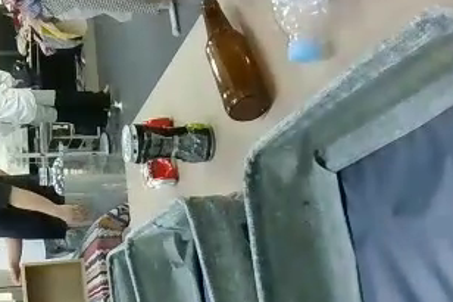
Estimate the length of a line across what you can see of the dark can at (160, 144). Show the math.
Real size ≈ 13.7 cm
Edges: (121, 144), (215, 144)
Size in the image = 215 - 121 = 94 px
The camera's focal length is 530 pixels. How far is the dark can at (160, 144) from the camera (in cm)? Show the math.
Depth = focal length * real size / size in the image = 530 * 13.7 / 94 = 77.2 cm
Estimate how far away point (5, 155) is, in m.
4.318
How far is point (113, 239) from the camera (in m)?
2.389
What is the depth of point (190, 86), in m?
0.855
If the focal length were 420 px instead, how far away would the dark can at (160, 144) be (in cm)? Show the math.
Depth = focal length * real size / size in the image = 420 * 13.7 / 94 = 61.2 cm
